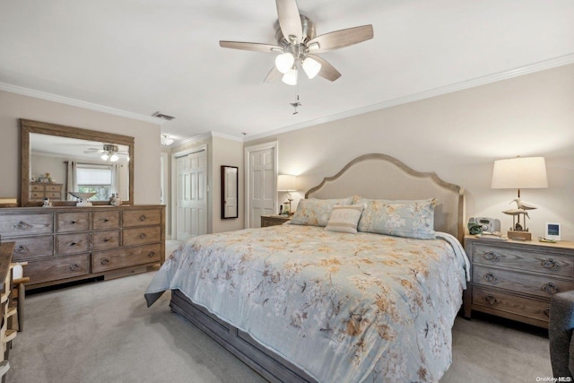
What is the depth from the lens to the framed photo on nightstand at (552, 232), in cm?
215.8
